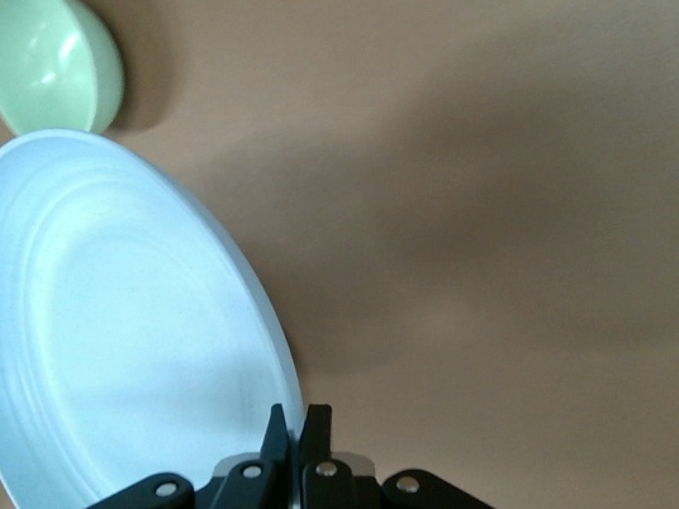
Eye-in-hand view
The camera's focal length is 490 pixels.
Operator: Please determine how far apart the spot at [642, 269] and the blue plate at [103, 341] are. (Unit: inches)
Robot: About 12.0 inches.
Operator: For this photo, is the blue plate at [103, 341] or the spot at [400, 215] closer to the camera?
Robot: The blue plate at [103, 341].
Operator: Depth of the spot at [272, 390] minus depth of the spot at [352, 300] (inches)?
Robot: About -9.0 inches.
